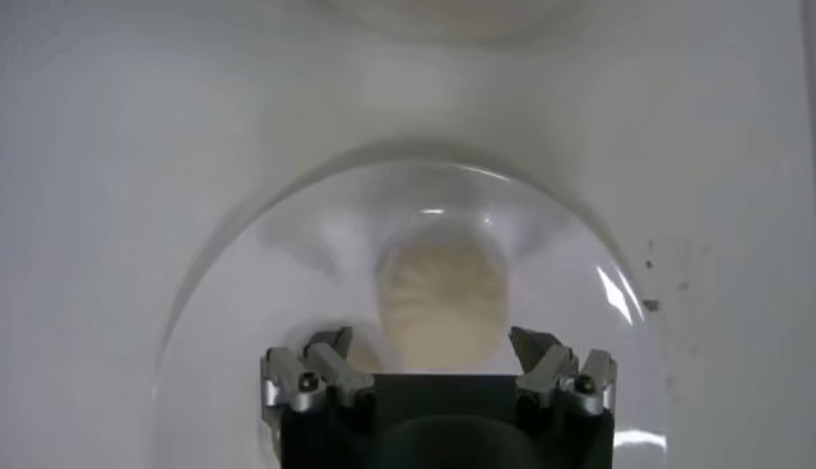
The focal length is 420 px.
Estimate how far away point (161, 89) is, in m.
0.27
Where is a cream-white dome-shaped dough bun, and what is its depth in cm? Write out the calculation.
Position in the image: (444, 300)
Edges: (380, 301), (505, 301)
Apparent size = 505 - 380 = 125 px
Actual size: about 8.3 cm
Depth = focal length * actual size / apparent size = 420 * 8.3 / 125 = 27.9 cm
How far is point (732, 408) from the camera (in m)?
0.30
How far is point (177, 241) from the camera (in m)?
0.26
